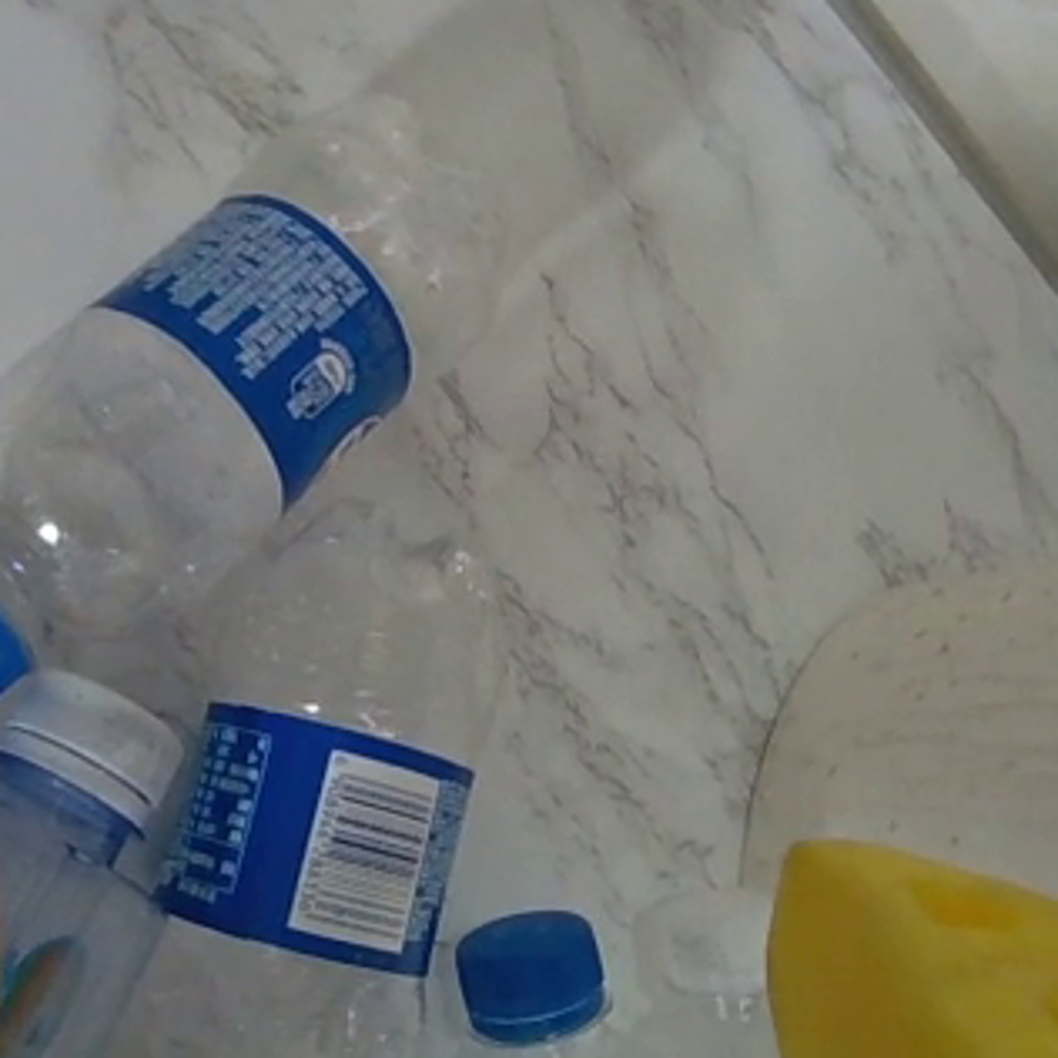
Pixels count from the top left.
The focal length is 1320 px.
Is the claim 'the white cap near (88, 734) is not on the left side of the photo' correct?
no
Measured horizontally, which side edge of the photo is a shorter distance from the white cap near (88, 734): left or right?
left
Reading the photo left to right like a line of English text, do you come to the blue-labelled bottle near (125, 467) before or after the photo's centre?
before
